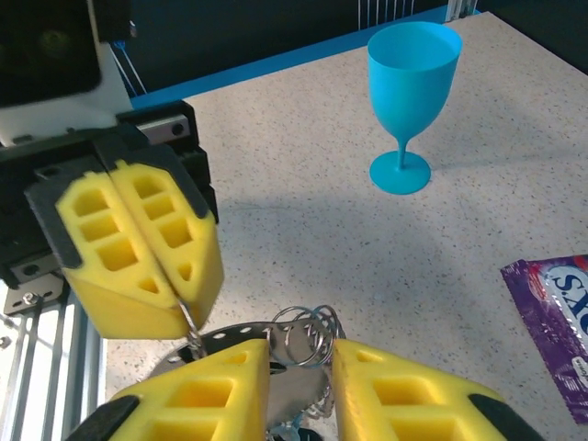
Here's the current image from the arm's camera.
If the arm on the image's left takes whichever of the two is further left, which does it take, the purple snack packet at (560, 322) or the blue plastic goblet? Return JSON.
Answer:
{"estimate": "the blue plastic goblet"}
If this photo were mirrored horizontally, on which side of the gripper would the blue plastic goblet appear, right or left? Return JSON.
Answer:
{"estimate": "left"}
